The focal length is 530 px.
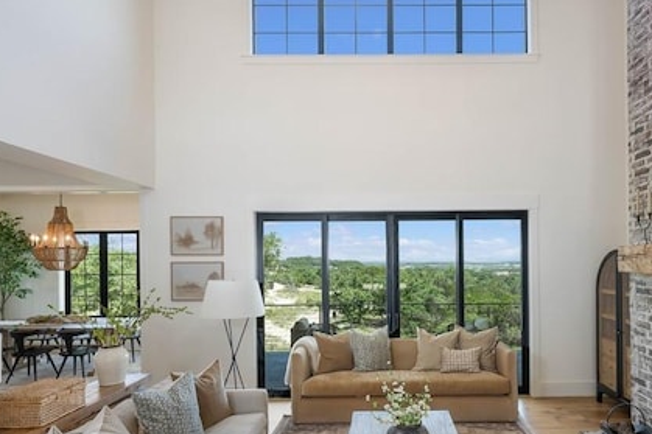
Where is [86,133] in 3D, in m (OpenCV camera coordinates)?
(-1.95, -0.68, 4.73)

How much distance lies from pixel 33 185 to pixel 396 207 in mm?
3693

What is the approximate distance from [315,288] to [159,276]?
1715mm

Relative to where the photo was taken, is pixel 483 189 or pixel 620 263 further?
pixel 483 189

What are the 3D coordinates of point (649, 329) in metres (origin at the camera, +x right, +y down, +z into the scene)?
(2.50, 0.86, 3.83)

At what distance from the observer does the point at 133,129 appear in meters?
5.69

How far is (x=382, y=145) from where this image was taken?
5.92 meters

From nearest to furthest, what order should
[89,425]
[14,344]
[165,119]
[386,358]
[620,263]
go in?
1. [89,425]
2. [620,263]
3. [386,358]
4. [165,119]
5. [14,344]

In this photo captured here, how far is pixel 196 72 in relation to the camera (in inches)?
246

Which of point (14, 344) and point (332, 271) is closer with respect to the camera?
point (332, 271)

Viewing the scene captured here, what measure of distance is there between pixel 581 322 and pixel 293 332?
3.21 m

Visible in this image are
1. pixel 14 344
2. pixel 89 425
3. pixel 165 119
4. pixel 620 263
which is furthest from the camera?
pixel 14 344

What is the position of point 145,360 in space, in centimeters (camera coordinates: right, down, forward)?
(-199, 161, 615)

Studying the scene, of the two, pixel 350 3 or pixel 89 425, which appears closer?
pixel 89 425

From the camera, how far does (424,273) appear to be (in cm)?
589

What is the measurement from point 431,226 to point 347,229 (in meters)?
0.95

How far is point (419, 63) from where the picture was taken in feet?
19.5

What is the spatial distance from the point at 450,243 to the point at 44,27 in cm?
413

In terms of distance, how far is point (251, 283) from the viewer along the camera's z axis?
5.21m

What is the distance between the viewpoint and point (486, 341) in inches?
200

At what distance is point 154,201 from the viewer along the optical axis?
6.19 metres

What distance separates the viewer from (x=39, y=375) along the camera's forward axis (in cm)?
787

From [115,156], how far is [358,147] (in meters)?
2.41
